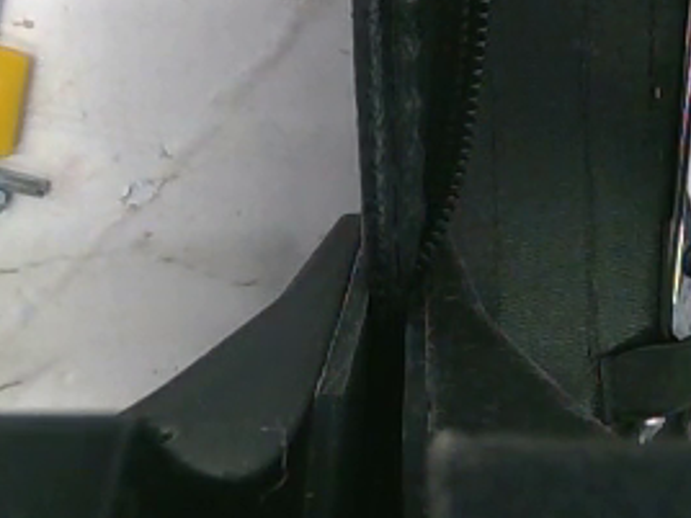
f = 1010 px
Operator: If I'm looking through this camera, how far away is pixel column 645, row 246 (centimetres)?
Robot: 20.2cm, roughly.
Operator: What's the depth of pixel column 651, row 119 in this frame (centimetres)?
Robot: Approximately 19.5cm.
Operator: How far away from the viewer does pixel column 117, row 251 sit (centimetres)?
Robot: I'd estimate 17.9cm.
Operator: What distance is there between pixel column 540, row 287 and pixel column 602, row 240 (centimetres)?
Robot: I'd say 1.6cm.
